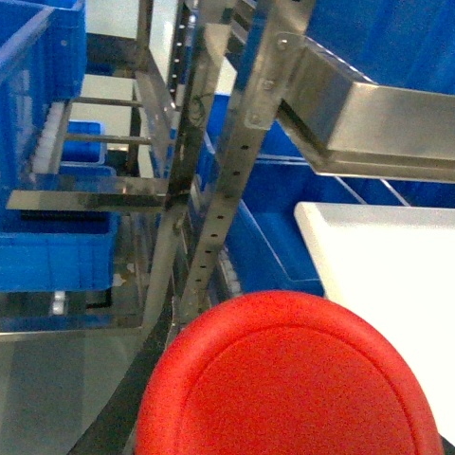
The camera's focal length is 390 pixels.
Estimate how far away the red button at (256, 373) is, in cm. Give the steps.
True size ≈ 4.6 cm
Edge pixels: (153, 373), (412, 373)
Apparent size = 412 − 153 = 259 px
Depth = focal length × true size ÷ apparent size = 390 × 4.6 ÷ 259 = 6.9 cm
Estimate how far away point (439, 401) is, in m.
0.36
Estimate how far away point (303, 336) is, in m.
0.07
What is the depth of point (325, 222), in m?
0.50
